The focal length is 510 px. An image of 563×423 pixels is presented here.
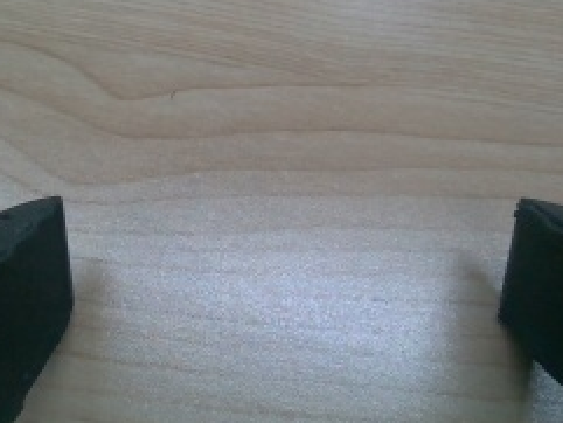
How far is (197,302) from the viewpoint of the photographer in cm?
10.4

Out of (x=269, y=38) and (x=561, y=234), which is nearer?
(x=561, y=234)

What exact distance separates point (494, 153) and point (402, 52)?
0.035m

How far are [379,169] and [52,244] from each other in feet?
0.241

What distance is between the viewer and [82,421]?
9.3 centimetres

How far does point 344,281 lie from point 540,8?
99mm

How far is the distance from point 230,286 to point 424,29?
0.287 ft

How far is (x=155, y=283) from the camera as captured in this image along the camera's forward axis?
105mm

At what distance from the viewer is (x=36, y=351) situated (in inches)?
2.96

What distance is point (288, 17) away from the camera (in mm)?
137

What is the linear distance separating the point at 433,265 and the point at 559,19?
84 mm

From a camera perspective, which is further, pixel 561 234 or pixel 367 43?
pixel 367 43

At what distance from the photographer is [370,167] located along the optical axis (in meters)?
0.120

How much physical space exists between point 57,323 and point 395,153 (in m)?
0.082

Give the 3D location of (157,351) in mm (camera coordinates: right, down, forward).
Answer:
(-24, 27, 99)

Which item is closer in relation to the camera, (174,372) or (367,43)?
(174,372)

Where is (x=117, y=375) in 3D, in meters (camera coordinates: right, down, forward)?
(-0.032, 0.031, 0.097)

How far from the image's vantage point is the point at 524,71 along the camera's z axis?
0.135 m

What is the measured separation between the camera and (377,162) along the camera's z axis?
0.395 feet

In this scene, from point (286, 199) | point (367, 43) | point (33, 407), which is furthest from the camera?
point (367, 43)

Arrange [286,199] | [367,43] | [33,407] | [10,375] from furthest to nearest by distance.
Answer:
[367,43]
[286,199]
[33,407]
[10,375]

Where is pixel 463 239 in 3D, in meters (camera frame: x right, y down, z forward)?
(0.039, 0.006, 0.114)

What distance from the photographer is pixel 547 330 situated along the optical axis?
0.268 ft
